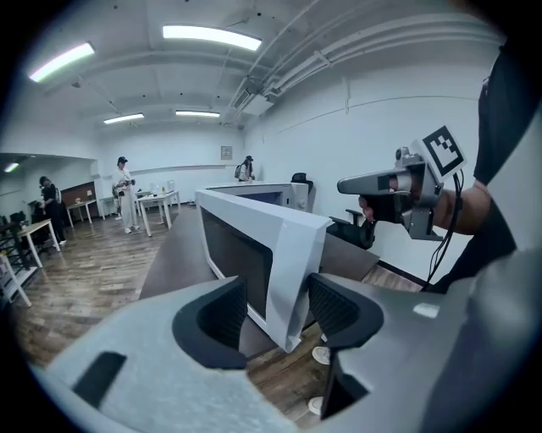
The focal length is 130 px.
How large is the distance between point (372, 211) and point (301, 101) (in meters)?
2.964

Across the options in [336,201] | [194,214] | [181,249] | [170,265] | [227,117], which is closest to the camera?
[170,265]

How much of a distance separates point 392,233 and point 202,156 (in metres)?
5.518

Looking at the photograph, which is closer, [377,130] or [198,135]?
[377,130]

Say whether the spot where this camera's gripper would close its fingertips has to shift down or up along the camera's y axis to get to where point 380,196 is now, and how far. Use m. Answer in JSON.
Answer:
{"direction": "up", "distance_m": 0.083}

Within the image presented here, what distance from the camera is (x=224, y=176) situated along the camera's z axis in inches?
189.76

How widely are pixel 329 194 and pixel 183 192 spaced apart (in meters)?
4.772

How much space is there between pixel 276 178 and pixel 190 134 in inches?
140.56

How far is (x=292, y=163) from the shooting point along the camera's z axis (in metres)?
2.600

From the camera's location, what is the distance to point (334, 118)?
162.3 centimetres

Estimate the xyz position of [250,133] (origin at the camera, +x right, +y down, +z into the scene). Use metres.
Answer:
(-0.863, -2.936, 4.098)

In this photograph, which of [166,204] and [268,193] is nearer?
[268,193]

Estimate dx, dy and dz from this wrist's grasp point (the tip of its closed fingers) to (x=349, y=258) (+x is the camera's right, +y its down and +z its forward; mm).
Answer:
(287, 119, 337)

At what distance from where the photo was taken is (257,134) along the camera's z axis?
366.5 cm

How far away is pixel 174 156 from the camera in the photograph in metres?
3.527

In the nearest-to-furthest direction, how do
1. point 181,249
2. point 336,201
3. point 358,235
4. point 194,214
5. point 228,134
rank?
point 181,249
point 194,214
point 358,235
point 336,201
point 228,134

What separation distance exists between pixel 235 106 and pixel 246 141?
5.926ft

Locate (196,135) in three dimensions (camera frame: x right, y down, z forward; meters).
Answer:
(-2.786, -2.822, 3.711)

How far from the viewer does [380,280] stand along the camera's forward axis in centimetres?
115.2

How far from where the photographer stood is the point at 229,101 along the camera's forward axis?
2.926m

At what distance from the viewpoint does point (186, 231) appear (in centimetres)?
65.2

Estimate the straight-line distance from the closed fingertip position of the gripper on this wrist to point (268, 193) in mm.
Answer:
432

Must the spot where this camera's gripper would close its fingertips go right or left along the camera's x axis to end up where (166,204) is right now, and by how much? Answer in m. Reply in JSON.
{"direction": "left", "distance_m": 1.965}

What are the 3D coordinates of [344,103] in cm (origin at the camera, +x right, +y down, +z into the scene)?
(104.6, -166.9, 140.6)

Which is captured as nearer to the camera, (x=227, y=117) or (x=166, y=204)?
(x=166, y=204)

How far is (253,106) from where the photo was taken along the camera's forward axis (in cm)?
266.9

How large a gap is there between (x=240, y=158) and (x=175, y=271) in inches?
210.17
